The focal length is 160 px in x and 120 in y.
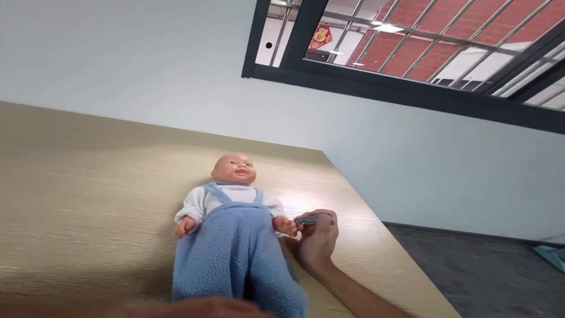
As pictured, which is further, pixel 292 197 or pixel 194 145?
pixel 194 145

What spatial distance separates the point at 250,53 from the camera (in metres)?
0.54

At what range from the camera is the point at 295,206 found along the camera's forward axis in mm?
429

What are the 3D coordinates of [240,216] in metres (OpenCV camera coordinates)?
(-0.067, 0.124, 0.252)

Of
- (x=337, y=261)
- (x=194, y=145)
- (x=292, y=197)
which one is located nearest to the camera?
(x=337, y=261)

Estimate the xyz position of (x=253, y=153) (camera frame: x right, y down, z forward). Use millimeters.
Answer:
(-108, -29, 607)

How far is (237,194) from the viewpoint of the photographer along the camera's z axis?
1.016 feet

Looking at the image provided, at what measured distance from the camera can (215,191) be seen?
0.982 ft

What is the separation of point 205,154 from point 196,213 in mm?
295

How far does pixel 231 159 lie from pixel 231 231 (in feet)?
0.67

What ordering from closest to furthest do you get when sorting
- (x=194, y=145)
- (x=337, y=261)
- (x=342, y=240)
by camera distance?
(x=337, y=261)
(x=342, y=240)
(x=194, y=145)

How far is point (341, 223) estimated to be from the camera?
426mm

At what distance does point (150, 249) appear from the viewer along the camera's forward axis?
215 mm

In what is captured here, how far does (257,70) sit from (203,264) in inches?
26.94

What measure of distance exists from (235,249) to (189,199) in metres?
0.16

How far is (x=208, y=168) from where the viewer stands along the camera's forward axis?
44.2 centimetres

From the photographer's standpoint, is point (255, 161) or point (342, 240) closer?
point (342, 240)

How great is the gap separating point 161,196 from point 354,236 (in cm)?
45.4

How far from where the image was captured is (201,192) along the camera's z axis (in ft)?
1.00

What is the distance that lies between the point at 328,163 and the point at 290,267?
21.23 inches

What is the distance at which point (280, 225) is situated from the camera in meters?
0.28

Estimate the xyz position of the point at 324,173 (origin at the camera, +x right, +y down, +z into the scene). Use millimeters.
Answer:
(144, 70, 641)

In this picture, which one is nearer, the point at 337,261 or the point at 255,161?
the point at 337,261
